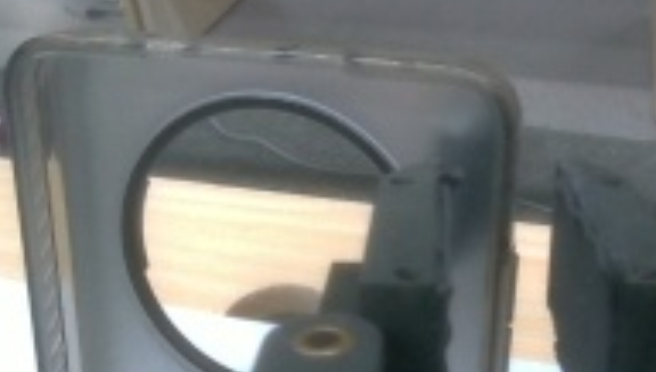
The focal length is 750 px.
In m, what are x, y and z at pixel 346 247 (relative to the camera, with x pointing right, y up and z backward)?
(0.009, -0.027, -0.329)

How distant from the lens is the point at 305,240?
13.31 inches

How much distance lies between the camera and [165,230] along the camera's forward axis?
360 millimetres

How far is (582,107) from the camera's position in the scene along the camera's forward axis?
157.1 cm

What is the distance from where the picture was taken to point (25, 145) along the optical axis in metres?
0.124

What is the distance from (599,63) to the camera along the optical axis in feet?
5.617

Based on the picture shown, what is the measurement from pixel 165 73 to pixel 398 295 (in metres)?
0.064

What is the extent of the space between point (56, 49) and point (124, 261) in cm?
3.6

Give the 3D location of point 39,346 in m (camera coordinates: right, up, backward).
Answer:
(-0.048, -0.027, -0.135)

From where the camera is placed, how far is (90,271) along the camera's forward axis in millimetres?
133

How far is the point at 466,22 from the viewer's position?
1.932m

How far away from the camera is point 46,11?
2135mm

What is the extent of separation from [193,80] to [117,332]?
45 millimetres

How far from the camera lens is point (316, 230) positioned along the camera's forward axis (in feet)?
1.124

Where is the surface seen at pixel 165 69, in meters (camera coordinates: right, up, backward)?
(-0.025, 0.018, -0.120)
